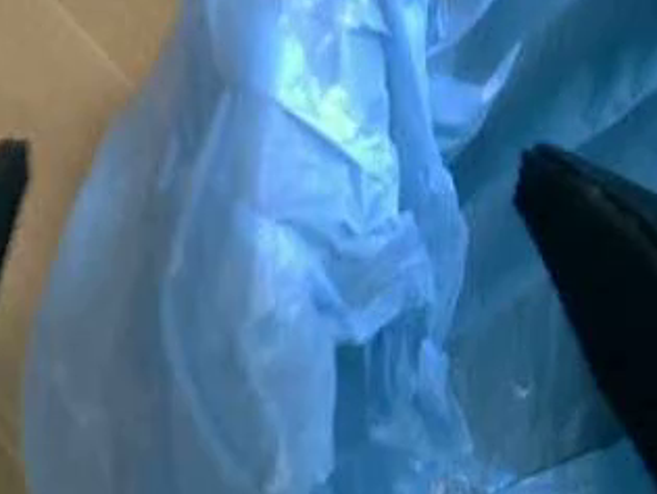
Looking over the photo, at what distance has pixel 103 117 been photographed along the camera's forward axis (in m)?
0.336

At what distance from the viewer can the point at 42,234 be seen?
1.047ft

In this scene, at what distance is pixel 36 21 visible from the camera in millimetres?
336

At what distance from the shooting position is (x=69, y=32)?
0.338 meters

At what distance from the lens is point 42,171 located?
1.064 ft

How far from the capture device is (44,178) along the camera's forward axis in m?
0.324
